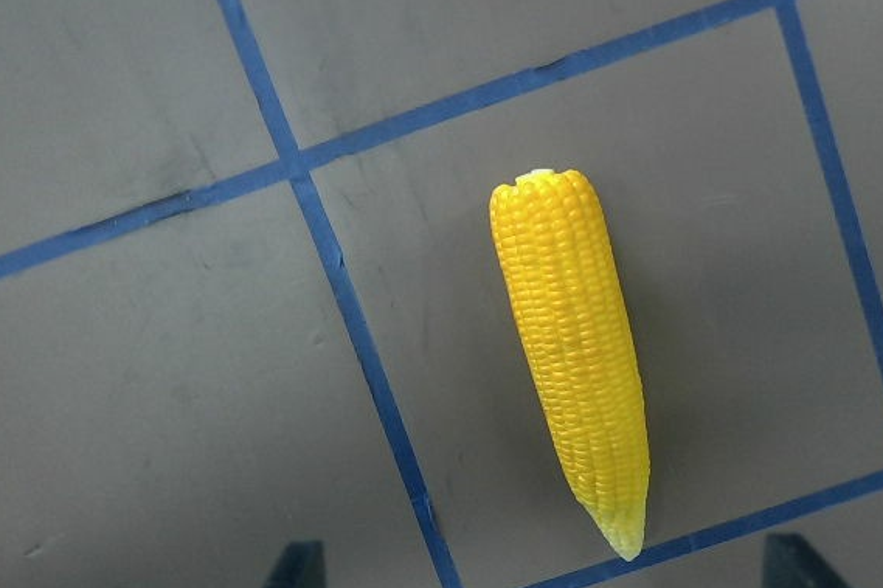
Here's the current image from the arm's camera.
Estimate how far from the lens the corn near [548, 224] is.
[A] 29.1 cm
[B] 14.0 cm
A
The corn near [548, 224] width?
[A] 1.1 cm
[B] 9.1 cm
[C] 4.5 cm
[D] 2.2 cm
C
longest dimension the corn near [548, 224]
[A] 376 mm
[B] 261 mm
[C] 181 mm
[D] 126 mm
C
